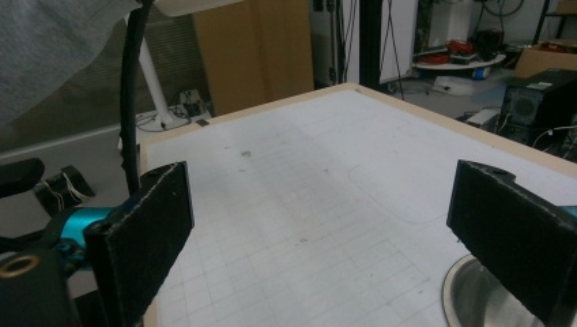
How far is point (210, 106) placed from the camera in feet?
7.542

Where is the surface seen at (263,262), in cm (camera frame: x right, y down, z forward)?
(-2.7, 10.6, 31.6)

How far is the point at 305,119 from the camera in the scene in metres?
0.632

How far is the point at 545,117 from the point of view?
1.477m

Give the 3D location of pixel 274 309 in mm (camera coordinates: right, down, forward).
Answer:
(-13, 133, 267)

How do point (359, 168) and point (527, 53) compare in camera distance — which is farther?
point (527, 53)

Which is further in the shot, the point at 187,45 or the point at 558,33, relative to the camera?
the point at 558,33

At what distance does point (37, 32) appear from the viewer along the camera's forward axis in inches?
10.56

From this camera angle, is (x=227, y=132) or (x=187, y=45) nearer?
(x=227, y=132)

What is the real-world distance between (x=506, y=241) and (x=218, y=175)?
43.9cm

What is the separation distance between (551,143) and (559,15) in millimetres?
2045

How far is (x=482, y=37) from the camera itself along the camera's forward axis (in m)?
3.101

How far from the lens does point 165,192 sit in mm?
79

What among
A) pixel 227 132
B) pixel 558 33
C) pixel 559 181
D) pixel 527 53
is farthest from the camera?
pixel 558 33

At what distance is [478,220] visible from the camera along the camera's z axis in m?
0.084

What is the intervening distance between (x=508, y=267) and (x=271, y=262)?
264mm

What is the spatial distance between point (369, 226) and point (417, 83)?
9.704 feet

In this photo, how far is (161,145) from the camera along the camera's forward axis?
609 mm

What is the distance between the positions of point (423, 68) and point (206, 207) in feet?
10.049

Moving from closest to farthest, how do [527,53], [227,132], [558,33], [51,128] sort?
[227,132]
[527,53]
[51,128]
[558,33]

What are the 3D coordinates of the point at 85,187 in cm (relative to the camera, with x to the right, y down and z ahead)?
(-119.1, 14.2, 172.2)

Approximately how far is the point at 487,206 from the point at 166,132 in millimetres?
673

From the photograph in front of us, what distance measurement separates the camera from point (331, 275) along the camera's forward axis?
291 millimetres
